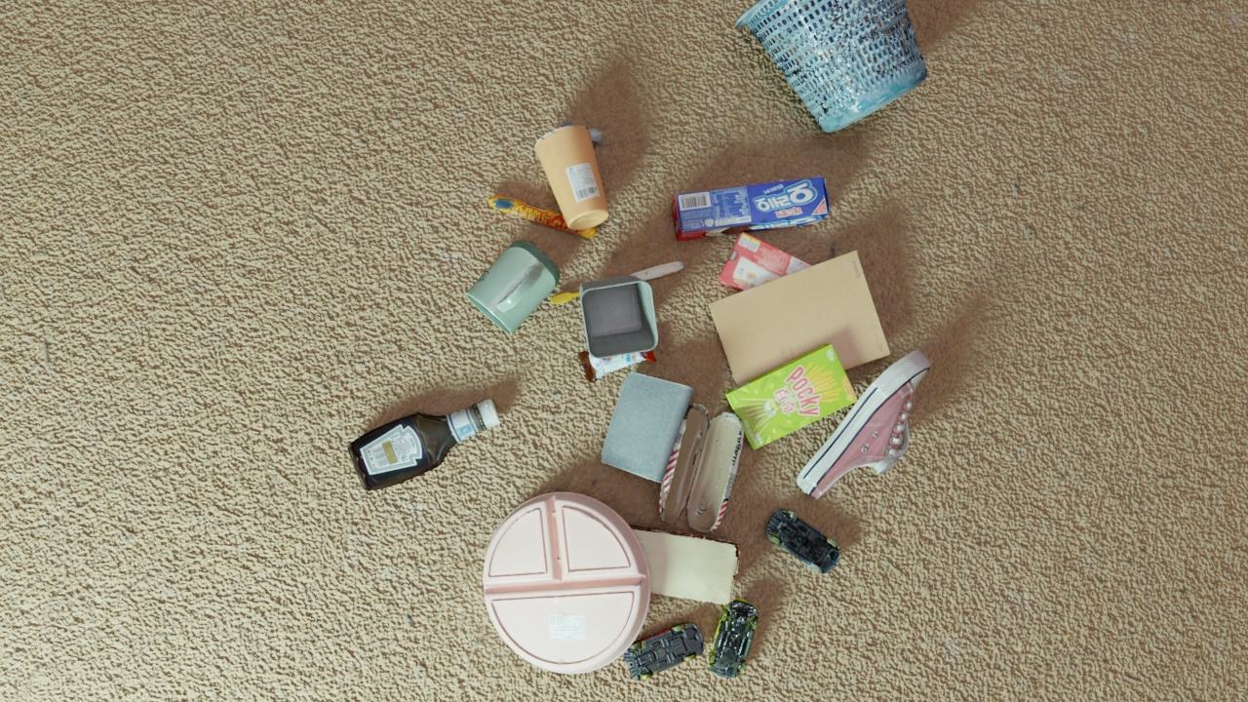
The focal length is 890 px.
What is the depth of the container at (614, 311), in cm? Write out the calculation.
Edge pixels: (613, 277), (624, 354)
True size parallel to the image plane ≈ 10.0 cm
Apparent size = √((624 - 613)² + (354 - 277)²) = 78 px
Depth = focal length × true size / apparent size = 890 × 10.0 / 78 = 114.1 cm
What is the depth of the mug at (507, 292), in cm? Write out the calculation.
Edge pixels: (544, 253), (486, 316)
True size parallel to the image plane ≈ 11.2 cm
Apparent size = √((544 - 486)² + (316 - 253)²) = 86 px
Depth = focal length × true size / apparent size = 890 × 11.2 / 86 = 115.9 cm
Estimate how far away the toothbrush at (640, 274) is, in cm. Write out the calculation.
Edge pixels: (549, 302), (684, 264)
True size parallel to the image plane ≈ 19.1 cm
Apparent size = √((684 - 549)² + (302 - 264)²) = 140 px
Depth = focal length × true size / apparent size = 890 × 19.1 / 140 = 121.4 cm
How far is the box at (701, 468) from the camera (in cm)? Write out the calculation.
Edge pixels: (729, 411), (696, 532)
True size parallel to the image plane ≈ 16.4 cm
Apparent size = √((729 - 696)² + (532 - 411)²) = 125 px
Depth = focal length × true size / apparent size = 890 × 16.4 / 125 = 116.8 cm
